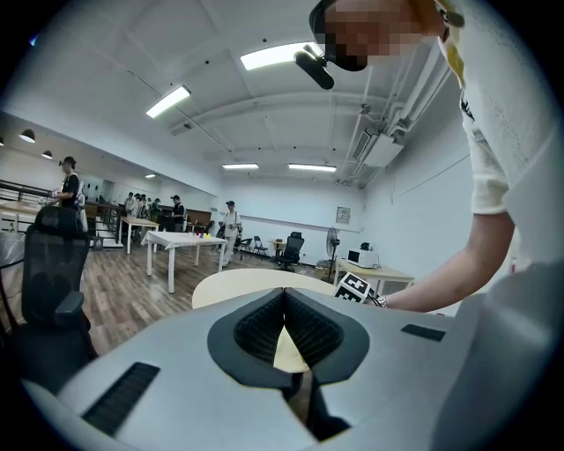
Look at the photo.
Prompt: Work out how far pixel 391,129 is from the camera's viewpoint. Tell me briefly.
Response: About 164 cm.

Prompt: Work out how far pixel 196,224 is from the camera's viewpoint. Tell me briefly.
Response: About 690 cm.

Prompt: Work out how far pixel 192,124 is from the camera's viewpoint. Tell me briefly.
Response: About 297 cm.

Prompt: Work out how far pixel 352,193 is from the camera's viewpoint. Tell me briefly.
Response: About 506 cm.

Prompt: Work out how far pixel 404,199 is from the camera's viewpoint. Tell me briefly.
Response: About 223 cm.

